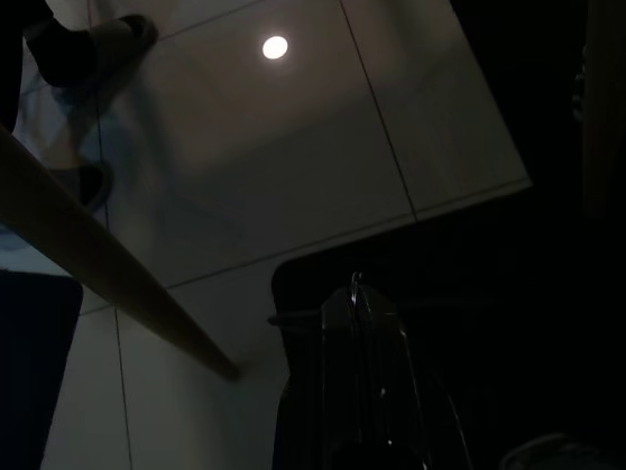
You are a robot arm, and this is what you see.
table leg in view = yes
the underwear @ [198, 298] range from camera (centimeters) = not in frame
